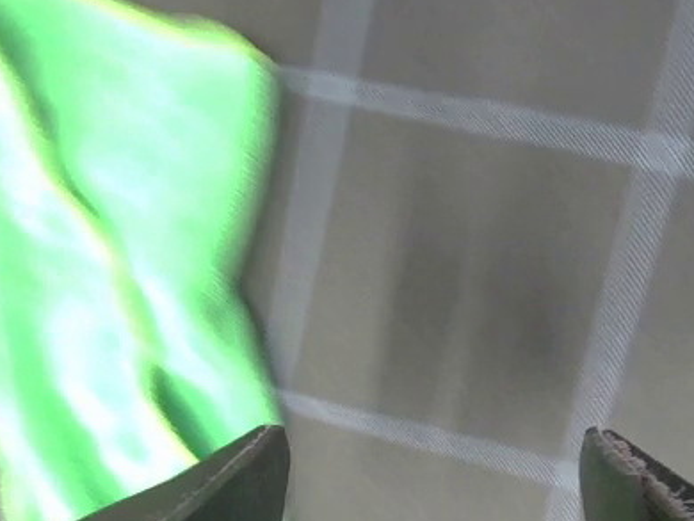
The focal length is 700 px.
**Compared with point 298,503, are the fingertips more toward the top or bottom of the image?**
top

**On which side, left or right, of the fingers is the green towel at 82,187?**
left

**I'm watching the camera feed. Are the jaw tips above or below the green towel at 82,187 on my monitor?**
below

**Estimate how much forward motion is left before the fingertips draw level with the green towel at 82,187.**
approximately 12.5 centimeters

